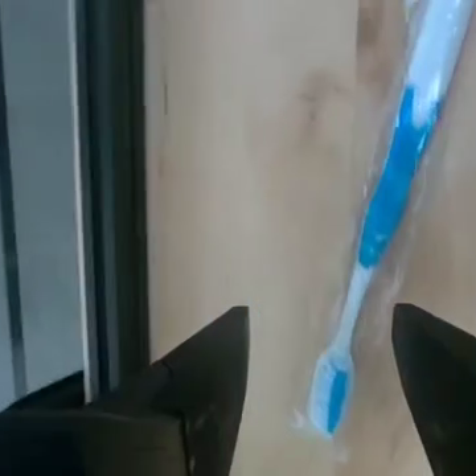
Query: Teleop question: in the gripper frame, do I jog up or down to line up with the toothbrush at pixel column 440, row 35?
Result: Up
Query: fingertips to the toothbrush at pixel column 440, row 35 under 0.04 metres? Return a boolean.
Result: False
